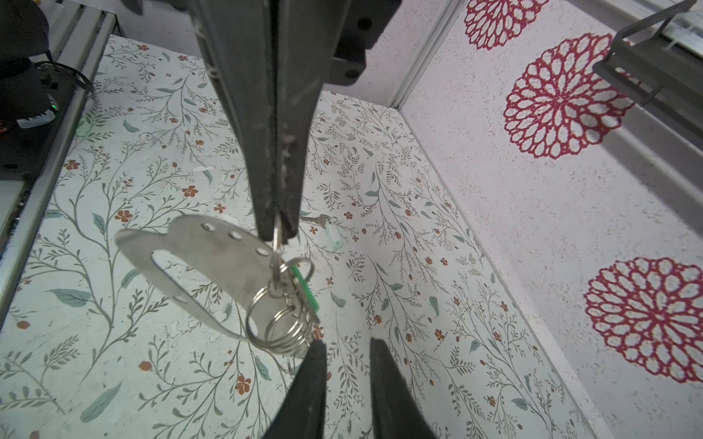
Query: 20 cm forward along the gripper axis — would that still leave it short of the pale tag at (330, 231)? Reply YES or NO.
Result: YES
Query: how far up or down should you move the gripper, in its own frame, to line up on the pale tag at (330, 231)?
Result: Move the gripper 4.9 in down.
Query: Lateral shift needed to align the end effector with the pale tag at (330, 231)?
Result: 1.0 in left, roughly.
